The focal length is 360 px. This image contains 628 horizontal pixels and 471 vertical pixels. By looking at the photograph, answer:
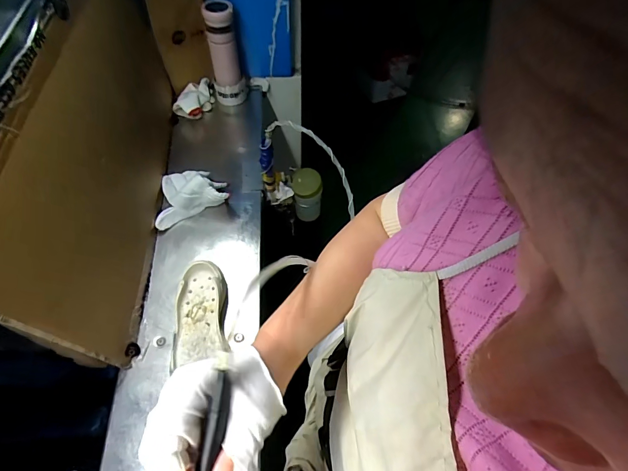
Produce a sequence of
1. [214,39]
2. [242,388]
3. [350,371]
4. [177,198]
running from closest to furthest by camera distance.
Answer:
[242,388] → [350,371] → [177,198] → [214,39]

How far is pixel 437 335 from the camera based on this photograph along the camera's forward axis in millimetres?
229

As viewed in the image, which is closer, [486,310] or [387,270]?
[486,310]

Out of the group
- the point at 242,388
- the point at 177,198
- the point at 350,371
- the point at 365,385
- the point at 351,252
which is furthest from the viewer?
the point at 177,198

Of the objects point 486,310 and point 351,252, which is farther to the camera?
point 351,252

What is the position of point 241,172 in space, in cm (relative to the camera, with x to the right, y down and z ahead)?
(-17.1, -15.0, 86.3)

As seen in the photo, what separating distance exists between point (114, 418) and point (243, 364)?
1.514 ft

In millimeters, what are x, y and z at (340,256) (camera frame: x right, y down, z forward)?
(27, 22, 369)

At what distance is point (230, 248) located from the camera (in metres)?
0.751

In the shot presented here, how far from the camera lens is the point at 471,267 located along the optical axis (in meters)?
0.227

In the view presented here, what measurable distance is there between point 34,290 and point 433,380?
2.204 feet

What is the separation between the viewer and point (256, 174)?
858mm

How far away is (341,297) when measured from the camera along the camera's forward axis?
0.339 m

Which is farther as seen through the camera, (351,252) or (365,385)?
(351,252)

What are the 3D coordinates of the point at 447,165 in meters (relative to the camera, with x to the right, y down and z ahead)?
(0.111, -0.058, 0.300)

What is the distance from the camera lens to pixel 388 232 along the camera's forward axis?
36.8 centimetres

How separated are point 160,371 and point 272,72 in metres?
0.867

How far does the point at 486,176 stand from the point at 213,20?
0.805m

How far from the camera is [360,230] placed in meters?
0.381

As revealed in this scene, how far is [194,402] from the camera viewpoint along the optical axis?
23.7cm

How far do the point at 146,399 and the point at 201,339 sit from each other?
0.124 m

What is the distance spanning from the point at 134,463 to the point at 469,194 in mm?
618

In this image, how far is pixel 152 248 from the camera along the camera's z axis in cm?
73.7
